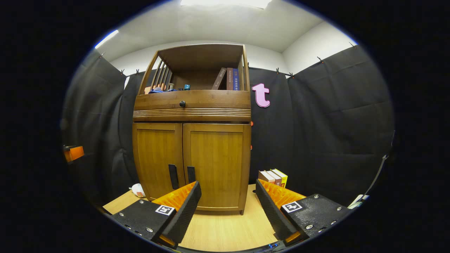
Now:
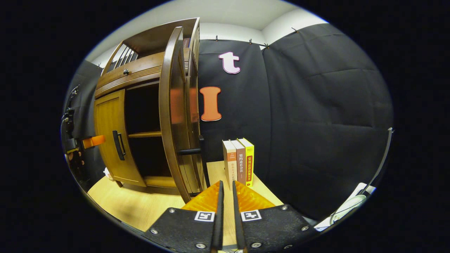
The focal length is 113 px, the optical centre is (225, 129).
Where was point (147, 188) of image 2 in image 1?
hidden
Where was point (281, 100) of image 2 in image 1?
[304, 133]
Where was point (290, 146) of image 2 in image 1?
[308, 173]
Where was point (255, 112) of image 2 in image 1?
[280, 143]
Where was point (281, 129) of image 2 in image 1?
[301, 158]
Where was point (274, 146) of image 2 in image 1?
[294, 173]
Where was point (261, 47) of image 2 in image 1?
[286, 77]
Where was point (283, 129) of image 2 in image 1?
[304, 159]
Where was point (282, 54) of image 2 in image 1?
[306, 87]
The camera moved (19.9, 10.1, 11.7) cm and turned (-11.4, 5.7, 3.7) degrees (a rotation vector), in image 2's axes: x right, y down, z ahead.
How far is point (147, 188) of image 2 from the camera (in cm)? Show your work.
Same point in image 1: hidden, so can't triangulate
Estimated depth ≈ 49.3 cm
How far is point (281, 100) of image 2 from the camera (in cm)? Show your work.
Same point in image 1: (304, 133)
Lens distortion: too large to triangulate
Estimated depth ≈ 93.7 cm
